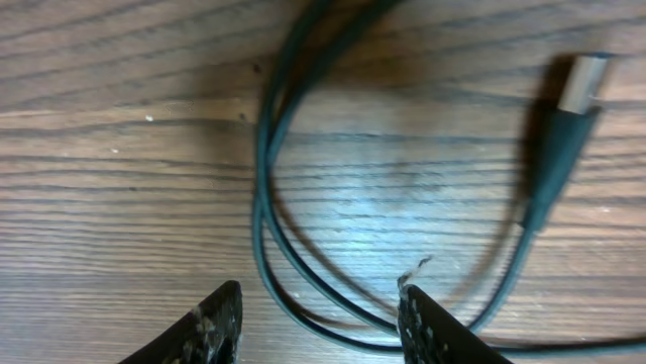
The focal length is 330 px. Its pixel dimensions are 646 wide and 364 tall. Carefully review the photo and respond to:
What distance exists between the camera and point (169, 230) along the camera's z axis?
0.12m

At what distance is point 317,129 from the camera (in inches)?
3.83

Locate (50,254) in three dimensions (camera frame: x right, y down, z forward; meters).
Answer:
(-0.117, 0.030, 0.139)

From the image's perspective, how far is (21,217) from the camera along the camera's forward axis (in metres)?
0.13

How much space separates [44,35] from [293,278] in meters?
0.11

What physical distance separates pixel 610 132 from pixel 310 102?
8.3cm

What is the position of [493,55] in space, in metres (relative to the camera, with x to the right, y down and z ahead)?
(0.043, -0.032, 0.082)

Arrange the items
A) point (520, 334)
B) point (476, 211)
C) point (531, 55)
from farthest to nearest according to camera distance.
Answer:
1. point (520, 334)
2. point (476, 211)
3. point (531, 55)

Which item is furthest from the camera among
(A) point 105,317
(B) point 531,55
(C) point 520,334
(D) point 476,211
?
(A) point 105,317

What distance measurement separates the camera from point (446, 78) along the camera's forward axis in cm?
8.6

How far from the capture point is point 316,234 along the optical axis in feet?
0.39

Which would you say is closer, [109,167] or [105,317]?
[109,167]

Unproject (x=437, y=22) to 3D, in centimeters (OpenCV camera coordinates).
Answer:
(2.8, -3.9, 8.0)

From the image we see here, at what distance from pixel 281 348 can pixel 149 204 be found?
0.09m

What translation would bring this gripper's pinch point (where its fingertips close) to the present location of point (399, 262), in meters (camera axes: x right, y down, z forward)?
(0.029, -0.004, 0.027)

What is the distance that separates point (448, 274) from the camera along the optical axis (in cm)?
12.3

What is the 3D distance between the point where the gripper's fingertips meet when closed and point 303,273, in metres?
0.03

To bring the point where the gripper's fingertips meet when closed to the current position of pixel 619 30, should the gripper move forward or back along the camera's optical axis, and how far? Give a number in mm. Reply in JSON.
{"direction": "back", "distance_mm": 18}

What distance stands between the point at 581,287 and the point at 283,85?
0.13 metres

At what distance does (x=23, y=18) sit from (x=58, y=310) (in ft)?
0.46

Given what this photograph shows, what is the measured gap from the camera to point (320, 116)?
0.10 metres

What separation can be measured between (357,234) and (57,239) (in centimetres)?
12.3

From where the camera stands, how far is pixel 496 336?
139mm

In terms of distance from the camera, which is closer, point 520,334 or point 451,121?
point 451,121

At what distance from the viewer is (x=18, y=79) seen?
0.10 metres

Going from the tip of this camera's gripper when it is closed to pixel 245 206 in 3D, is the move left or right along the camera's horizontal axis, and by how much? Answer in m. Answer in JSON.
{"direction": "left", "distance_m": 0.026}

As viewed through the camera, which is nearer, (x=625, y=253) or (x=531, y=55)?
(x=531, y=55)
